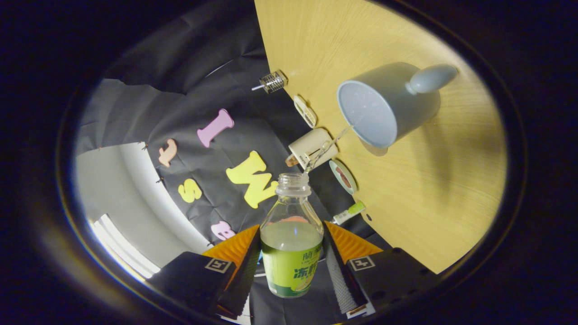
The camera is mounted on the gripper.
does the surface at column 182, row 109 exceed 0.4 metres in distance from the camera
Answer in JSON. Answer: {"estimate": true}
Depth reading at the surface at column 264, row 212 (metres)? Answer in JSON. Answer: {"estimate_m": 0.934}
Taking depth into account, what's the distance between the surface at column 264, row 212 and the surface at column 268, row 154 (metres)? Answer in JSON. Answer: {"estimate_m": 0.451}
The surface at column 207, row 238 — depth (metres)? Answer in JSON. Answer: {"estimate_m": 1.037}
